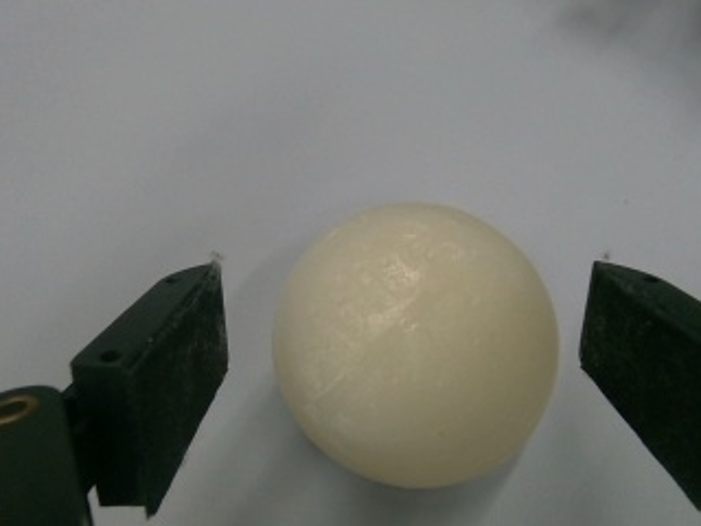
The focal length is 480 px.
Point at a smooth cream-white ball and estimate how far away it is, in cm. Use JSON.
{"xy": [417, 332], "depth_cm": 10.4}
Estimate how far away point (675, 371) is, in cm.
7.3
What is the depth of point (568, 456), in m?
0.125
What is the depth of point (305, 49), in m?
0.189
